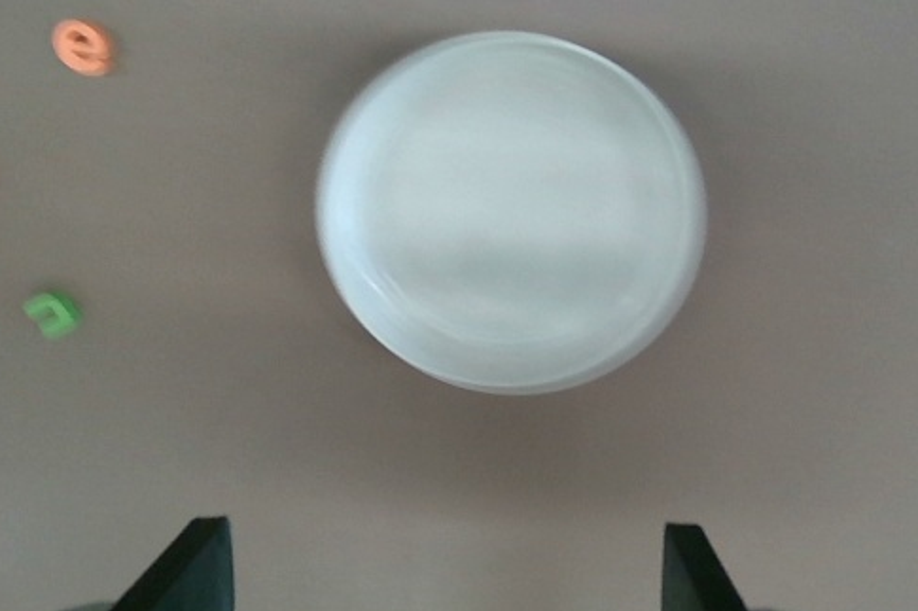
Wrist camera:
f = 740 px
is it lined up with the beige plate at (511, 210) within 40 millimeters or not
Answer:
Nope
How far ahead along the tool axis is the beige plate at (511, 210) from the TCP? [millimeters] Just the number.
Answer:
251
